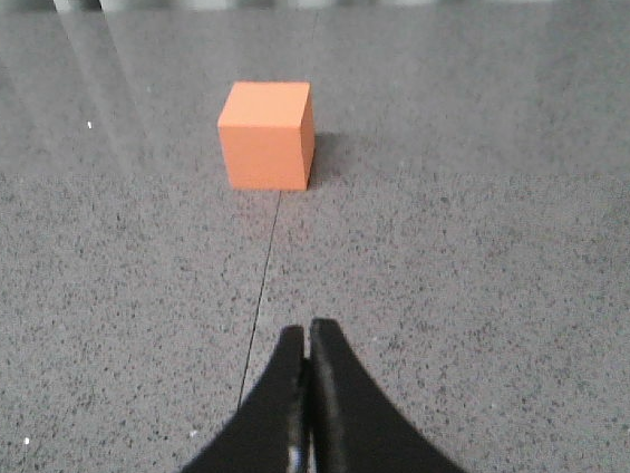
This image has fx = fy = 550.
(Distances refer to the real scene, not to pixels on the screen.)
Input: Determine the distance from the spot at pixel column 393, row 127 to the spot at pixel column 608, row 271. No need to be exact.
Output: About 20 cm, straight-line.
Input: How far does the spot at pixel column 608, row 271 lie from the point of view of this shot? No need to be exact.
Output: That's 36 cm.
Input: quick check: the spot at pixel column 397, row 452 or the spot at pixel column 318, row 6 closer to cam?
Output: Closer: the spot at pixel column 397, row 452
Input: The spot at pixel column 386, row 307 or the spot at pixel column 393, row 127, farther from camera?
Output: I think the spot at pixel column 393, row 127.
